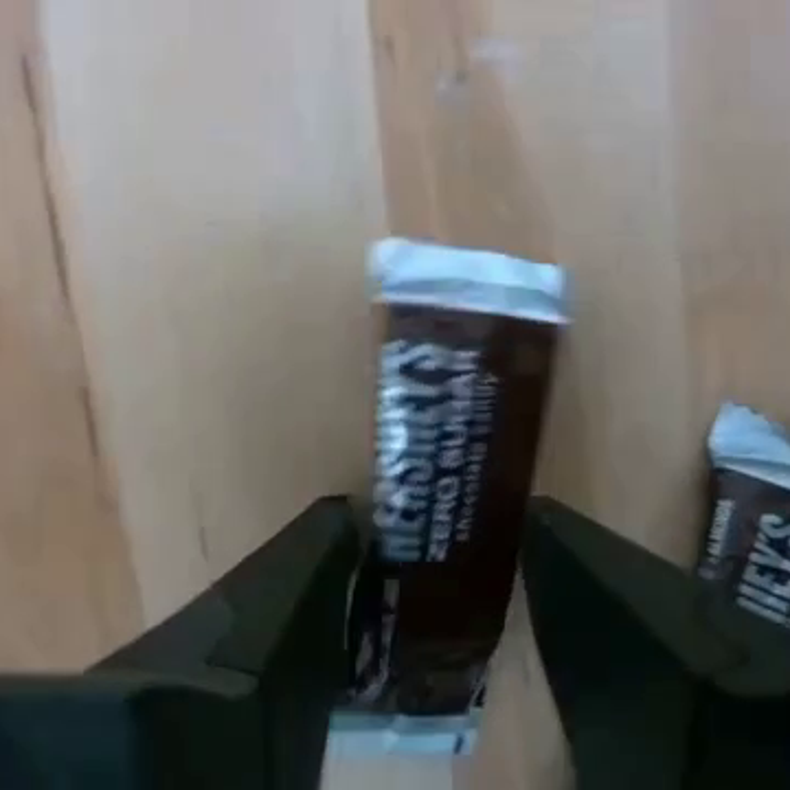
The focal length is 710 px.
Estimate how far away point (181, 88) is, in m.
0.090
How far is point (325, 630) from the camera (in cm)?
8.3
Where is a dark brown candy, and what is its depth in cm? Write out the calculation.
Position in the image: (446, 516)
Endpoints: (443, 715), (470, 251)
Apparent size = √((470 - 443)² + (715 - 251)²) = 465 px
Actual size ≈ 6.3 cm
Distance = focal length × actual size / apparent size = 710 × 6.3 / 465 = 9.6 cm
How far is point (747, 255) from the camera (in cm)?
10.7
